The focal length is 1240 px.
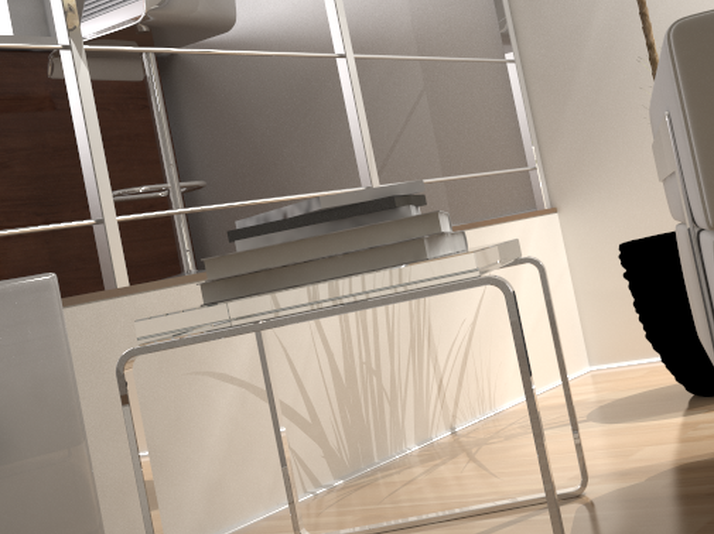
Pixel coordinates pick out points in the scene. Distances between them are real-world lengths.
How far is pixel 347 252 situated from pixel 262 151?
2.51m

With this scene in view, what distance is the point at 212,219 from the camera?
13.5ft

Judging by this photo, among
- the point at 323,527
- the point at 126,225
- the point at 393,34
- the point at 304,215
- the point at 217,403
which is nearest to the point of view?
the point at 304,215

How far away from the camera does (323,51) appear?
375 cm

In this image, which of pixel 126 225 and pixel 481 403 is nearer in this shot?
pixel 481 403

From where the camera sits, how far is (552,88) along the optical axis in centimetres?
329

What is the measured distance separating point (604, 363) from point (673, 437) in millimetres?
1151

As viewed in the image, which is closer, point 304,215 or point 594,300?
point 304,215

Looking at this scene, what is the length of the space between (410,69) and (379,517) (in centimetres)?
180

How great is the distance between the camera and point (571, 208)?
3.30 metres

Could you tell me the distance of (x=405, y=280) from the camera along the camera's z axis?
1384 mm

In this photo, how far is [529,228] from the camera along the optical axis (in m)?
3.20

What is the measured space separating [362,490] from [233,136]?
75.2 inches

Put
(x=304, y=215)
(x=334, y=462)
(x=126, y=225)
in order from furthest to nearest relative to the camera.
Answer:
(x=126, y=225) > (x=334, y=462) > (x=304, y=215)

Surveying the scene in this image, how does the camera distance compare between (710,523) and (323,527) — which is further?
(323,527)

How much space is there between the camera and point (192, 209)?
90.7 inches

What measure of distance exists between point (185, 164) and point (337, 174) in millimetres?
624

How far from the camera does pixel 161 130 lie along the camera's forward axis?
3446mm

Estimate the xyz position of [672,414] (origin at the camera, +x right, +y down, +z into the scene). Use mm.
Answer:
(613, 288, 2385)

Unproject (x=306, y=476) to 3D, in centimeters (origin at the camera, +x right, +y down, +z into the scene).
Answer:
(-9, 39, 239)

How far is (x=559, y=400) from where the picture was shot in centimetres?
291

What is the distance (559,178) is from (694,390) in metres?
0.97

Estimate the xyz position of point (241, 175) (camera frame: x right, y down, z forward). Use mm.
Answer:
(-365, -294, 4004)
